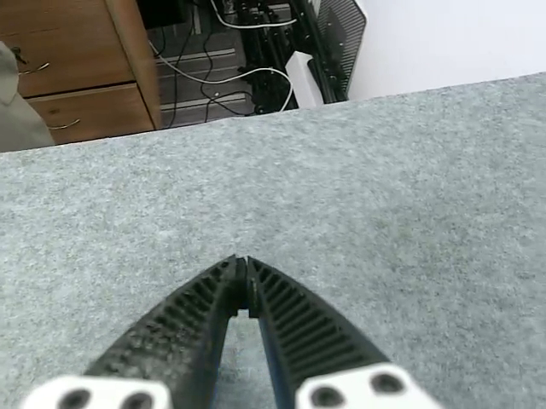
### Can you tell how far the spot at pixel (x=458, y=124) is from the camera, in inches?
roughly 12.7 inches

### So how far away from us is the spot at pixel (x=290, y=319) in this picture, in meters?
roughly 0.102 meters

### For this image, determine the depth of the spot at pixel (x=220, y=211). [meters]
roughly 0.304 meters

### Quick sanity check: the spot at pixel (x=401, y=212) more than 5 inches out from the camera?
yes

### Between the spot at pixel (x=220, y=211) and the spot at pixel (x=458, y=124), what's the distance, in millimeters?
roughly 208 millimeters

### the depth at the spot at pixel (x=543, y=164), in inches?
roughly 11.8 inches

